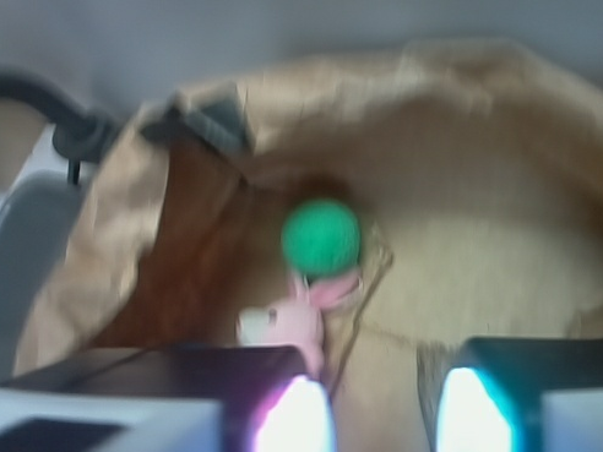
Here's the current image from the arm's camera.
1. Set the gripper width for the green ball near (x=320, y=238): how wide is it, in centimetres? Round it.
roughly 4 cm
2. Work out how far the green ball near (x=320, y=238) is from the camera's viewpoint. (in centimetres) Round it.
roughly 19 cm
